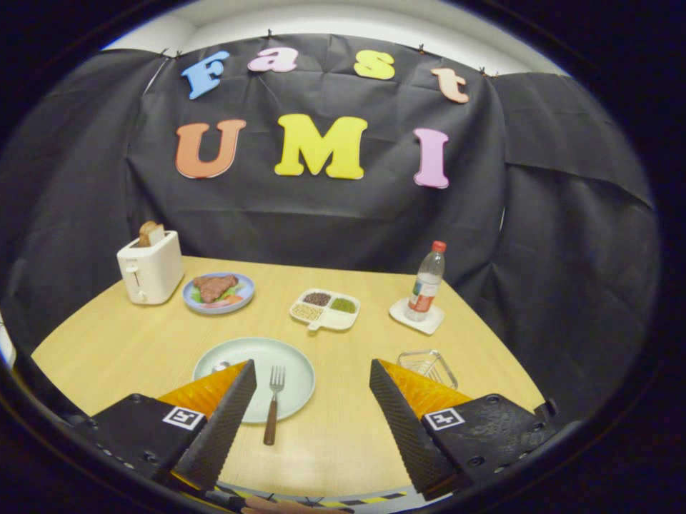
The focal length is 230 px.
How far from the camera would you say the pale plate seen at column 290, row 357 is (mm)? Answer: 363 mm.
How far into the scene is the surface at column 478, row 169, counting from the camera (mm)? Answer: 843 mm.
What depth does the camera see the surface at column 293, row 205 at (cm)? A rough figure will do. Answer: 88 cm.
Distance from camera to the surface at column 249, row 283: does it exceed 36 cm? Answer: Yes.
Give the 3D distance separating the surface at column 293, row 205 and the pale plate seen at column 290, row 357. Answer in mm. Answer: 680 mm.
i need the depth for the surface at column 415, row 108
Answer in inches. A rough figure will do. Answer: 30 in.
